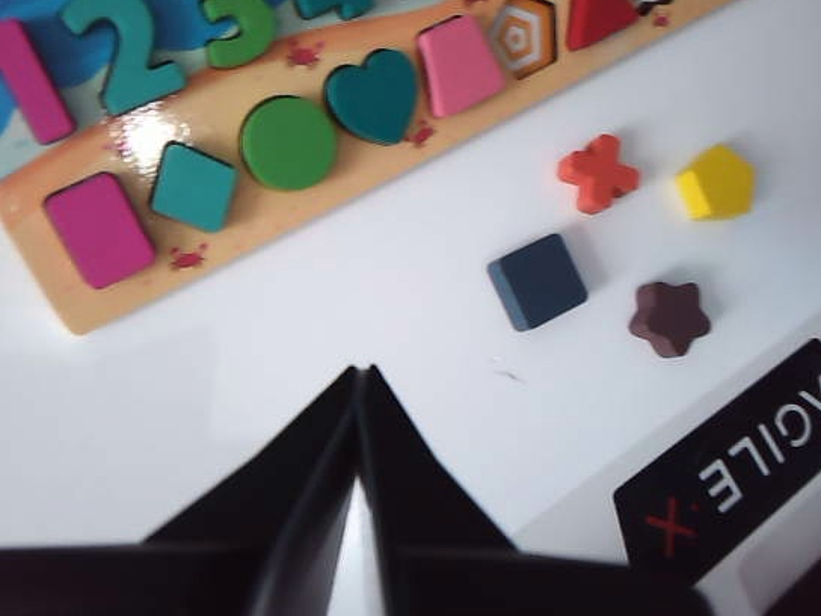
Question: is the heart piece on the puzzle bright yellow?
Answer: no, it's dark teal

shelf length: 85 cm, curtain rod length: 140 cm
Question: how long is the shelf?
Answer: 85 cm

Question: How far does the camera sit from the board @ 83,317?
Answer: 23.4cm

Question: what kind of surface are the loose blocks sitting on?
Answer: they're on a smooth white surface.

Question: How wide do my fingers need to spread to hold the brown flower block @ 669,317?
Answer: 3.4cm

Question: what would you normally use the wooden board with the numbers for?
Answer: teaching kids numbers and shapes

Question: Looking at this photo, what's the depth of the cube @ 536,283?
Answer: 28.0cm

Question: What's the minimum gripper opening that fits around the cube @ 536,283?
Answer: 3.5cm

